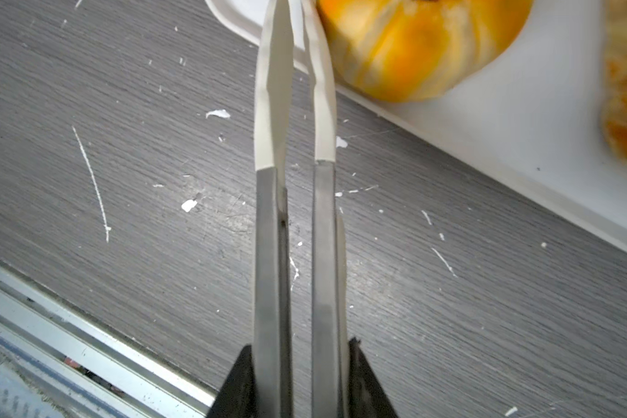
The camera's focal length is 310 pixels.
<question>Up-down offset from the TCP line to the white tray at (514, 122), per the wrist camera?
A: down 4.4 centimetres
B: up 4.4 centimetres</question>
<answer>B</answer>
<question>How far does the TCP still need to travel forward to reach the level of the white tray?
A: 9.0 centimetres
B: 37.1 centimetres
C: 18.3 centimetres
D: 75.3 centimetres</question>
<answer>A</answer>
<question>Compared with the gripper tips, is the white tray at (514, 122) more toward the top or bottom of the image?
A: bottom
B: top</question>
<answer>B</answer>
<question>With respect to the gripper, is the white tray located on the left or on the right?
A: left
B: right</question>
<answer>B</answer>
